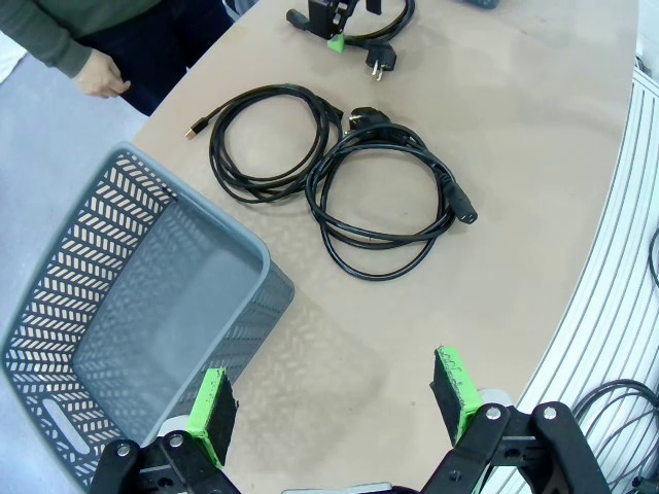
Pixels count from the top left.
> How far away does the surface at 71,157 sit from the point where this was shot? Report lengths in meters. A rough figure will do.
Around 1.52 meters.
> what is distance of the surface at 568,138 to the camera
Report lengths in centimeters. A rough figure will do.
Around 38 centimeters.
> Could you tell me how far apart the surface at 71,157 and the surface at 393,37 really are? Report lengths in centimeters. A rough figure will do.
Around 176 centimeters.
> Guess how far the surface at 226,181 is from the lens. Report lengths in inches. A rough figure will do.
Around 17 inches.
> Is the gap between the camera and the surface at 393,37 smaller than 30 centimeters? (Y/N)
N.
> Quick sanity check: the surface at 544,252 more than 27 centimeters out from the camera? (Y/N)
Y.
